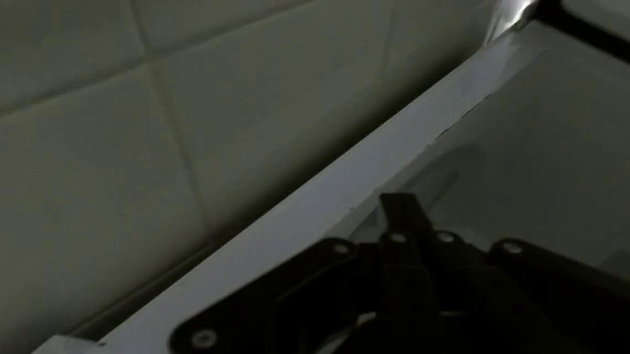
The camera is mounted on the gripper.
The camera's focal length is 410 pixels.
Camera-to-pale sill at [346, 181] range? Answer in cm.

28.9

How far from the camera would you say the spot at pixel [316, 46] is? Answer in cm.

24.6

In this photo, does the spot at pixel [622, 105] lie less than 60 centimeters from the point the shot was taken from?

Yes.

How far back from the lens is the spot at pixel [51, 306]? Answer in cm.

22.8

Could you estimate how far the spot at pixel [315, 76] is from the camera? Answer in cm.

26.2

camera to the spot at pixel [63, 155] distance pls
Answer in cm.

17.7

